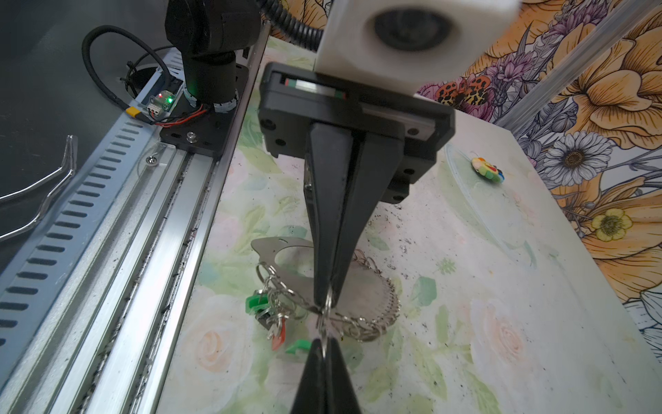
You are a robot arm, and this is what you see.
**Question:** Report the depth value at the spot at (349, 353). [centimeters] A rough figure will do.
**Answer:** 23

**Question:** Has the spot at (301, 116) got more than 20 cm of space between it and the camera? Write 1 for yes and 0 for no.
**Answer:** 0

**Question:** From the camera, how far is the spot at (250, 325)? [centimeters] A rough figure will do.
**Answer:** 21

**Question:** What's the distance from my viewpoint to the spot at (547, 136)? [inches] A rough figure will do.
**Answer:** 25

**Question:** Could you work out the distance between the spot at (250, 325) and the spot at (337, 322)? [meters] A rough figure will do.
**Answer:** 0.12

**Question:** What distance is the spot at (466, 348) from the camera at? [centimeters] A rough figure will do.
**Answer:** 27

